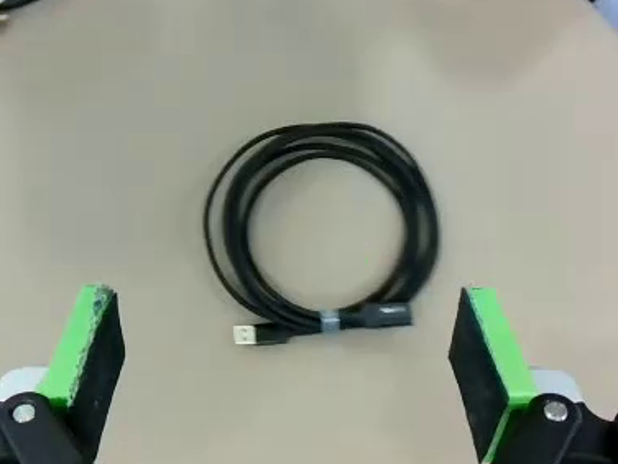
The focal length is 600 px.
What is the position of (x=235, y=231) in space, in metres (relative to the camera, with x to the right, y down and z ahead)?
(-0.049, 0.000, 0.396)

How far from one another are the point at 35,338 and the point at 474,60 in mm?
394

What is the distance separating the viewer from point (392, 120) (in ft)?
1.428

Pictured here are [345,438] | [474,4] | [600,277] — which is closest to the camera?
[345,438]

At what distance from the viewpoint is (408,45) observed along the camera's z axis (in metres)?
0.451

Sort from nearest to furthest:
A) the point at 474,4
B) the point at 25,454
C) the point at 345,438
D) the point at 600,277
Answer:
1. the point at 25,454
2. the point at 345,438
3. the point at 600,277
4. the point at 474,4

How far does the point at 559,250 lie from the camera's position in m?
0.424

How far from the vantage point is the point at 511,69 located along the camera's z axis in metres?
0.455

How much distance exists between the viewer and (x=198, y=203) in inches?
16.13

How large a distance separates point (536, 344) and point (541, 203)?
4.19 inches

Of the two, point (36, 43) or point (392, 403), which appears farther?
point (36, 43)

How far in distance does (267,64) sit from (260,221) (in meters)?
0.122

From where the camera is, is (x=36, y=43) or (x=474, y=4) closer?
(x=36, y=43)

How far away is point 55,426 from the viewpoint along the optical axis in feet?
0.294

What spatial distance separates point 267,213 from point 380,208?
3.16 inches

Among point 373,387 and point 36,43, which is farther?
point 36,43

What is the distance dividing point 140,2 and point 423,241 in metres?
0.290

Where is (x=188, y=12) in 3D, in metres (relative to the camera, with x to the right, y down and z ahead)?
(-0.095, -0.174, 0.444)

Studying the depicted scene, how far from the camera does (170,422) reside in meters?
0.375

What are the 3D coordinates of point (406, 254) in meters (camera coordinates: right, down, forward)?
(0.067, 0.015, 0.405)

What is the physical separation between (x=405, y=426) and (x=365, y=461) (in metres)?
0.035

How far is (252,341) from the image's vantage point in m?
0.384

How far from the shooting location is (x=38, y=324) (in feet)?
1.250
